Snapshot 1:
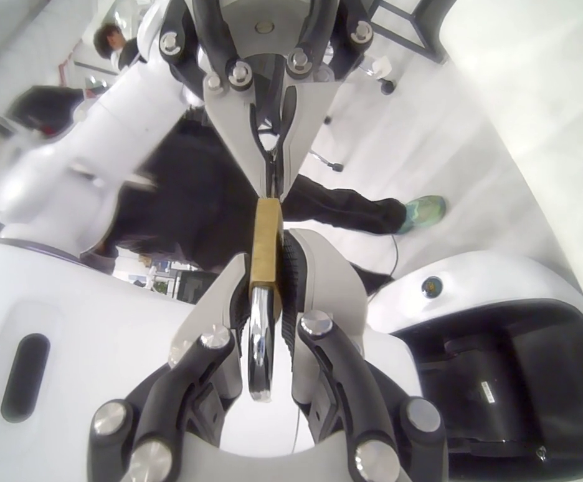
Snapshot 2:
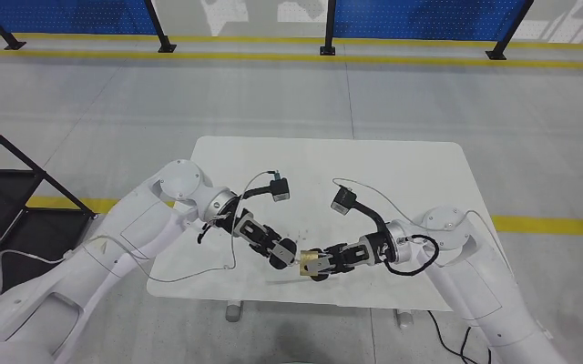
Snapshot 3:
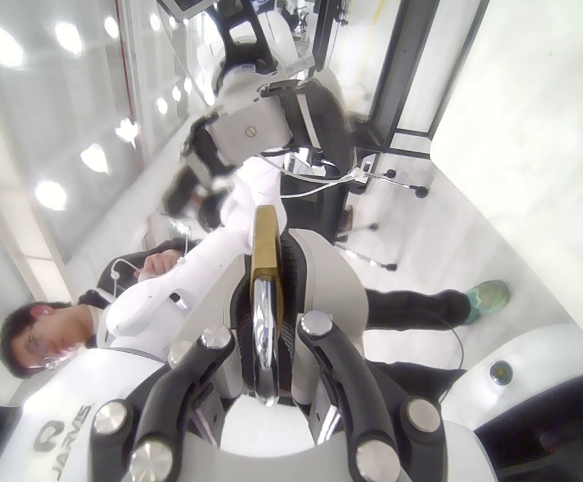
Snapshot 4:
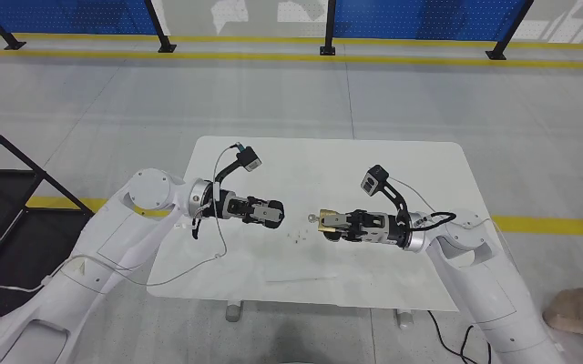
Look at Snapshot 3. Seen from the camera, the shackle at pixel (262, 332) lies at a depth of 90 mm.
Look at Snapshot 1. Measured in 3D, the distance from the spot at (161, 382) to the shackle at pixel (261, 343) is 30 mm.
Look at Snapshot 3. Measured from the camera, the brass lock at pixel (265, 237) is 104 mm away.
